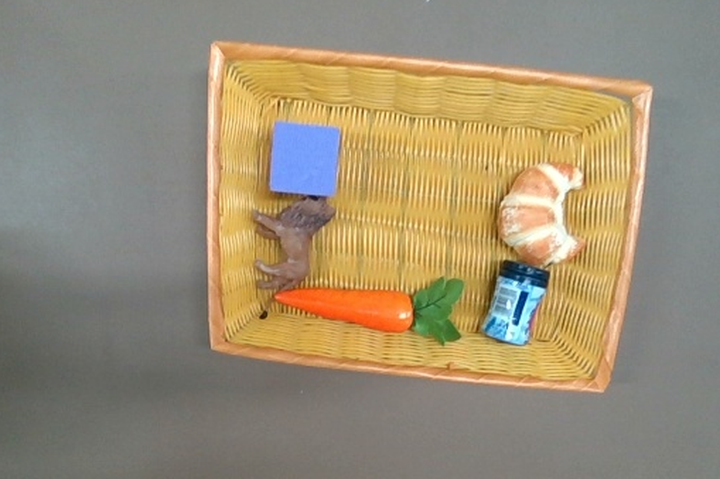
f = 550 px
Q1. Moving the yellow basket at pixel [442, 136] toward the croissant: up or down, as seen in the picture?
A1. down

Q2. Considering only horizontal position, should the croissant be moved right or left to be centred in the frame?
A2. left

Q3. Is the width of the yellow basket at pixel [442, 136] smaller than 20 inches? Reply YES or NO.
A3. YES

